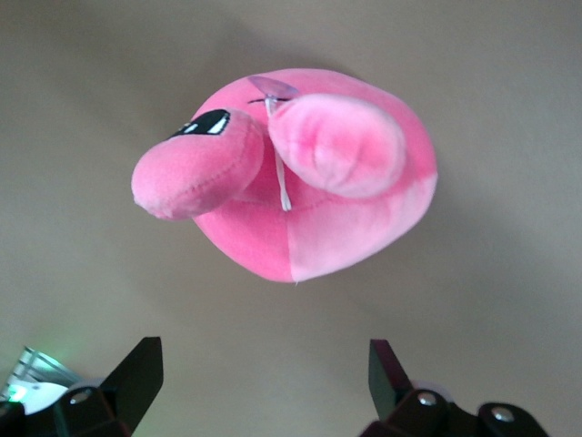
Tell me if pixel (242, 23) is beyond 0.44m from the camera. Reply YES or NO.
NO
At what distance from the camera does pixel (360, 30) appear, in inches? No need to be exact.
11in
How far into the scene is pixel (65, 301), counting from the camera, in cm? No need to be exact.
47cm
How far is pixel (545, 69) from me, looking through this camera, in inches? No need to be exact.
10in
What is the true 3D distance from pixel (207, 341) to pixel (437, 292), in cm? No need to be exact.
28cm
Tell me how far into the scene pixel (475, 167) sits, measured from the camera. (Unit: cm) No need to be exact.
29cm
